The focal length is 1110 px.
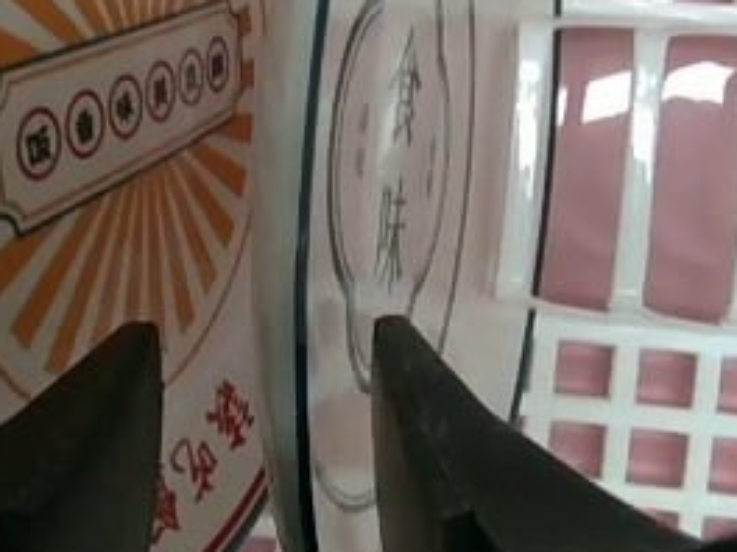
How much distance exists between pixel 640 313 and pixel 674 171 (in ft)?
0.108

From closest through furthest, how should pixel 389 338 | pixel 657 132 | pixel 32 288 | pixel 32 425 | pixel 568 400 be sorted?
pixel 32 425, pixel 389 338, pixel 32 288, pixel 657 132, pixel 568 400

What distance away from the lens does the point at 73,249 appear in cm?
18.0

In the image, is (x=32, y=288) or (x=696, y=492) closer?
(x=32, y=288)

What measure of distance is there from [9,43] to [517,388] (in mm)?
157

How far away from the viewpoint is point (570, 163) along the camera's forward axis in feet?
0.794

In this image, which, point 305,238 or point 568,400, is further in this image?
point 568,400

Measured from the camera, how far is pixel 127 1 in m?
0.185

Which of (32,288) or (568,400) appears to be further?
(568,400)

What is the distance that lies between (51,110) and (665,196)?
0.437 feet

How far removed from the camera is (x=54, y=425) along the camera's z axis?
0.104 metres

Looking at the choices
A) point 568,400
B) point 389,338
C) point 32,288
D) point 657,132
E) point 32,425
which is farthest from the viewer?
point 568,400

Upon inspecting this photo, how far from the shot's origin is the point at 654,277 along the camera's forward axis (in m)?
0.243

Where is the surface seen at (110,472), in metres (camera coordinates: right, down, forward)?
(-0.025, 0.019, 0.108)

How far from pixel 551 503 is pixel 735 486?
0.687 feet

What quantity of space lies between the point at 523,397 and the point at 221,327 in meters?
0.083

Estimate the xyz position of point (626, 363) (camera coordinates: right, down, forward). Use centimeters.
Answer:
(6.3, 2.1, 27.7)

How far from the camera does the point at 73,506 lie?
0.091 metres

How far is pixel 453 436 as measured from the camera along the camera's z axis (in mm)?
101

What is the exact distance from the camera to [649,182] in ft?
0.786

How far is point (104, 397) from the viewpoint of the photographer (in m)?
0.112

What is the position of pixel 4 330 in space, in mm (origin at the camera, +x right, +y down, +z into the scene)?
(-55, 8, 165)

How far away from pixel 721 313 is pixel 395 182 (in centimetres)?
9.3
